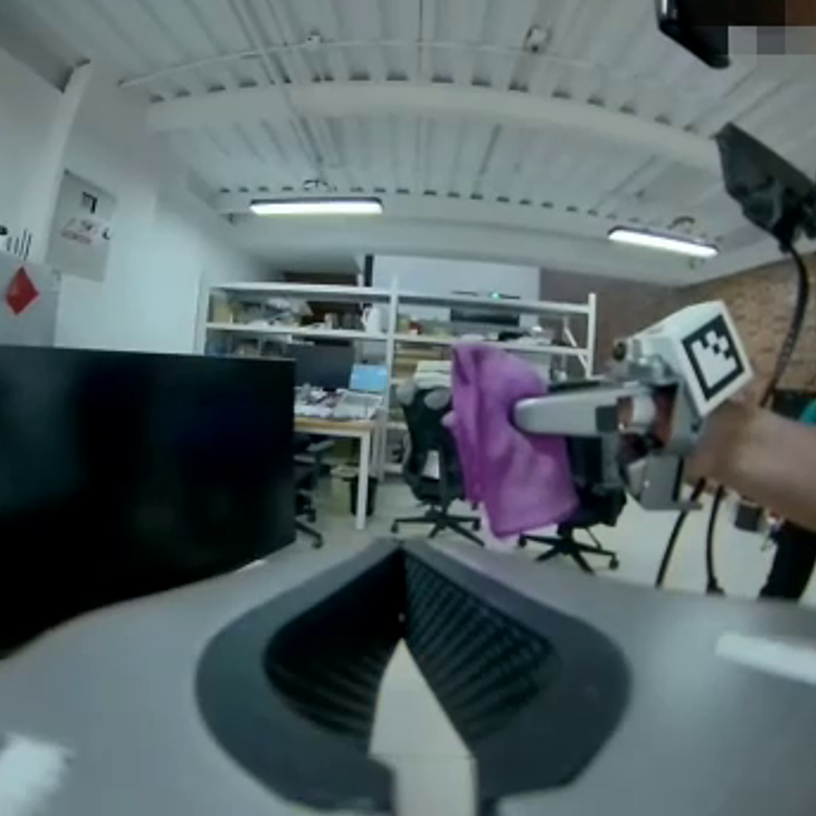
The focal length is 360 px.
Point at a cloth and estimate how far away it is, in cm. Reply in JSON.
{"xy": [501, 437], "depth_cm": 22.7}
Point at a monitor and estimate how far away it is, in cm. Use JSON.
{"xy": [72, 473], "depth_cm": 31.3}
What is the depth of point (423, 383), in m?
1.839
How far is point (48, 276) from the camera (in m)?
1.192
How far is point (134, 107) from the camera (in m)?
1.741
